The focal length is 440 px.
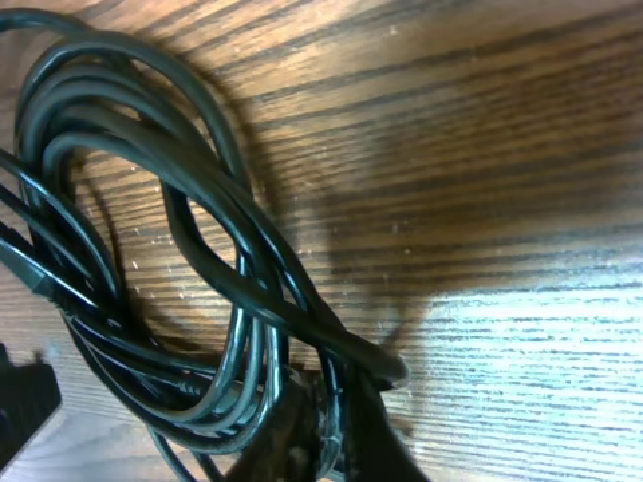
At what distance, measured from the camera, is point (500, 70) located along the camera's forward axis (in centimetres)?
7.7

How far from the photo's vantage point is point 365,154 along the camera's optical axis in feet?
0.313

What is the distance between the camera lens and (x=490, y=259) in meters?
0.093

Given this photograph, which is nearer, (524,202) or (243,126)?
(524,202)

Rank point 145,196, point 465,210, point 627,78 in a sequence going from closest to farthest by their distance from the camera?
point 627,78
point 465,210
point 145,196

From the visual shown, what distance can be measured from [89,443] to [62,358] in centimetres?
6.3

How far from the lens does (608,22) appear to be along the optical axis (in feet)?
0.222

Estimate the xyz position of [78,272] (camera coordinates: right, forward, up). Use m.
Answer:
(-0.083, 0.150, -0.011)

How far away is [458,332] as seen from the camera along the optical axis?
105 mm

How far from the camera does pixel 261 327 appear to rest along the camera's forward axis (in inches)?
4.33

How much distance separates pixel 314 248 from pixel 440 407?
0.056 metres

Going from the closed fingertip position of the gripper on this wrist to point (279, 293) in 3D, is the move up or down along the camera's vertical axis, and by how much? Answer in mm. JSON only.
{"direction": "up", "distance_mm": 22}

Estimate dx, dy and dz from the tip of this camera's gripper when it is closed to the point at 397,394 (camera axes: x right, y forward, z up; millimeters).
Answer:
(18, 28, -9)

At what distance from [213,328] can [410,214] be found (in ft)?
0.268

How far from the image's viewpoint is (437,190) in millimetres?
92

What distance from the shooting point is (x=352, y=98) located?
0.300 feet

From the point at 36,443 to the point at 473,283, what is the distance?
0.968 ft

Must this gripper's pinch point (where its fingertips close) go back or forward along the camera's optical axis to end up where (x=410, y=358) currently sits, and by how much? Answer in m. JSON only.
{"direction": "forward", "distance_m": 0.020}

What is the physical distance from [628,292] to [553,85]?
0.044 metres

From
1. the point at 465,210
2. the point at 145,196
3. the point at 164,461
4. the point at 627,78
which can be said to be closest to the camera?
the point at 627,78

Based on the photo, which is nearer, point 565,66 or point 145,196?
point 565,66

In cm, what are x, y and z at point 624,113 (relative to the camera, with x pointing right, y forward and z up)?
(5.2, 7.2, 2.2)

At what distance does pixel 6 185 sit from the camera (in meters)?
0.162

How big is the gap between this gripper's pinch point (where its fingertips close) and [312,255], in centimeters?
3.7

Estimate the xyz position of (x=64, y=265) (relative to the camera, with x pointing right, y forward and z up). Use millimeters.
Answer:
(-88, 151, -8)

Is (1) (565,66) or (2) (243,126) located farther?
(2) (243,126)

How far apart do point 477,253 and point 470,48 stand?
4.2cm
